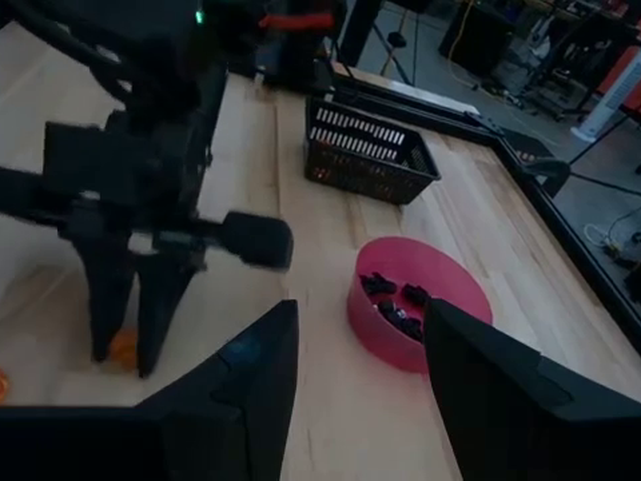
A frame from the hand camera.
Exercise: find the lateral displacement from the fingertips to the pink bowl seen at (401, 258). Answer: right 63 mm
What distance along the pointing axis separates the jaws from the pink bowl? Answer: 267 mm
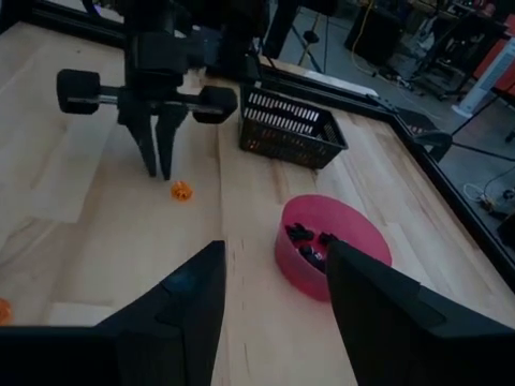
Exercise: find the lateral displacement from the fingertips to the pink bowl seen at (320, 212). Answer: right 77 mm
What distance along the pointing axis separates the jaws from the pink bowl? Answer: 269 mm
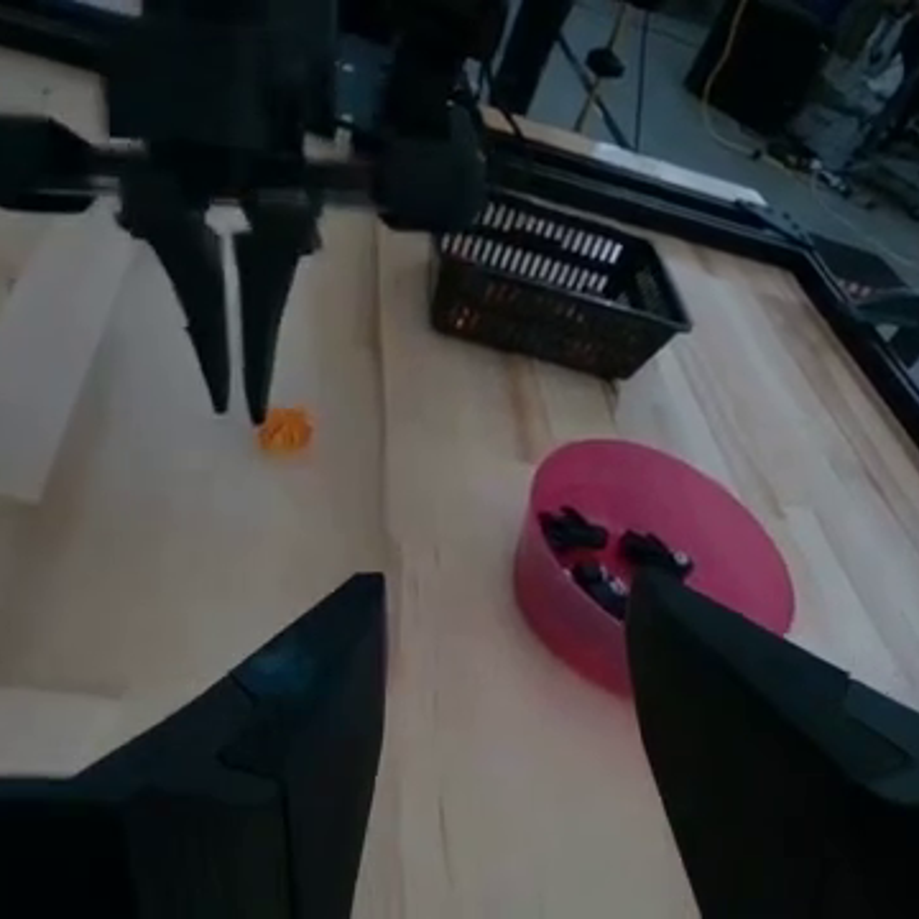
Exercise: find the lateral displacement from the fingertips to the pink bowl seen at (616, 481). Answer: right 79 mm
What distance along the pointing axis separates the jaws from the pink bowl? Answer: 268 mm
